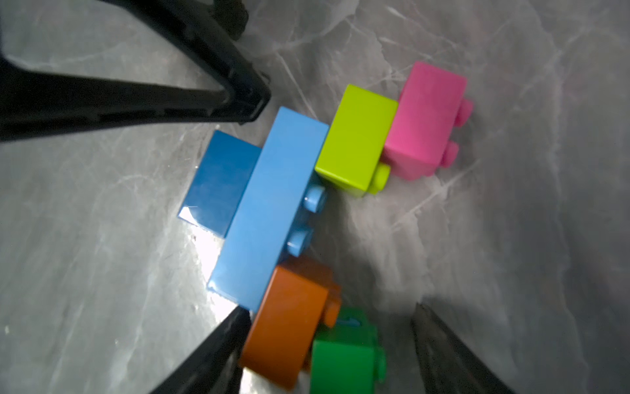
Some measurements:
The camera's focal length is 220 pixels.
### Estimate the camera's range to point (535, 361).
Point (535, 361) has a depth from the camera of 93 mm.

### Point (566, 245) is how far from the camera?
Point (566, 245) lies at roughly 97 mm from the camera.

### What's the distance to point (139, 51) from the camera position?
In camera coordinates, point (139, 51) has a depth of 117 mm.

